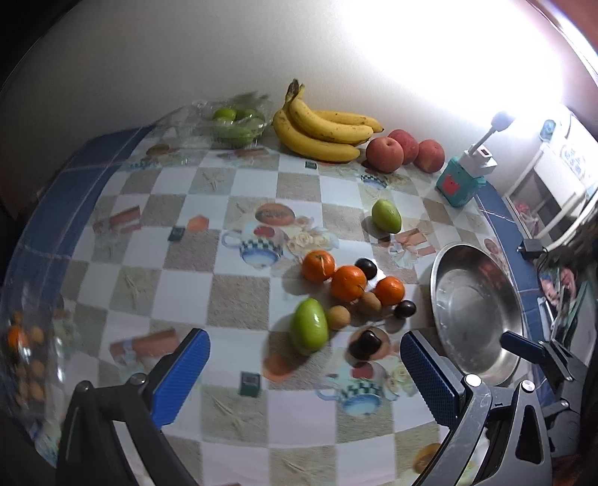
Question: Estimate how far from the lens the green fruit @ (309, 330) is.
Options: 20.3 centimeters | 77.3 centimeters | 39.6 centimeters | 150.9 centimeters
Answer: 20.3 centimeters

Question: At what distance from the camera does the checkered counter @ (150, 232) appear?
Options: 26.0 centimeters | 93.5 centimeters | 49.3 centimeters
Answer: 26.0 centimeters

Question: What's the spatial distance between the checkered counter @ (150, 232) and the green fruit @ (309, 330)?
Options: 24.3 centimeters | 186.9 centimeters | 48.0 centimeters | 94.7 centimeters
Answer: 24.3 centimeters

Question: How wide must the gripper open to fit around the green fruit @ (309, 330)?
Options: 3.8 centimeters | 15.3 centimeters | 7.6 centimeters
Answer: 3.8 centimeters

Question: Guess how far the metal bowl @ (475, 310) is from the lens.
Options: 12.2 centimeters | 28.5 centimeters | 18.6 centimeters
Answer: 28.5 centimeters

